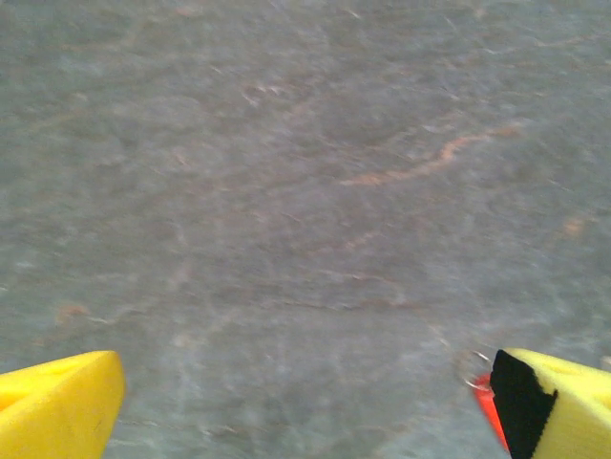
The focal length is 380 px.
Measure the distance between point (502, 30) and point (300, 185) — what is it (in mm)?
293

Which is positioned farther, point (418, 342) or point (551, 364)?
point (418, 342)

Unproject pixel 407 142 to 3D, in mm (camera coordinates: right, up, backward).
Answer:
(92, 76, -325)

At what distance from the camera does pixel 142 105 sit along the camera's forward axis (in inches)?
13.15

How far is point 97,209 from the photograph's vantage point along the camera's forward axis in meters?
0.288

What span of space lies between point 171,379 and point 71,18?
37.6 cm

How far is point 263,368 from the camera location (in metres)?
0.242

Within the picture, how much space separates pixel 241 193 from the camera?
0.298 meters

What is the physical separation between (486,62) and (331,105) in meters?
0.170

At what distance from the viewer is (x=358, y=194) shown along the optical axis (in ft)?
0.987

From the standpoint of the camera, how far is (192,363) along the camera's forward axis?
0.242m

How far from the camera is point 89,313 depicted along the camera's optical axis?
0.832ft

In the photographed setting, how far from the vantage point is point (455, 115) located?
0.341 m

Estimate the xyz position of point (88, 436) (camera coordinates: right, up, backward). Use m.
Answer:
(-0.047, -0.045, -0.082)

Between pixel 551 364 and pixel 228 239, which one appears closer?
pixel 551 364

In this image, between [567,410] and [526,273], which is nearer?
[567,410]

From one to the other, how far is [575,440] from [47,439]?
9.6 cm
